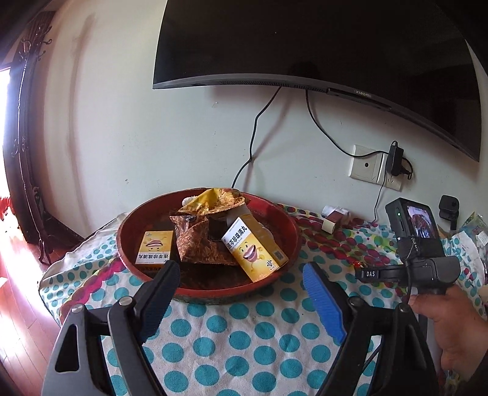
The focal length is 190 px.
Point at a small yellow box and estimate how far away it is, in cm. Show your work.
Position in the image: (249, 242)
Edges: (234, 221), (272, 272)
Size in pixels = √((272 − 234)² + (272 − 221)²) = 64 px
Actual size ≈ 8.3 cm
Distance = focal length × actual size / size in pixels = 190 × 8.3 / 64 = 24.6 cm
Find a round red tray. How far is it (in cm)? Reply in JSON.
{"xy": [206, 284], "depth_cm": 24.7}
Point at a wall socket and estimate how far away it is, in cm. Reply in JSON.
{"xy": [368, 169], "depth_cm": 39.2}
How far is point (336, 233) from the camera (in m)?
0.39
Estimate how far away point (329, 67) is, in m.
0.25
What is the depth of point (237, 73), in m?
0.31
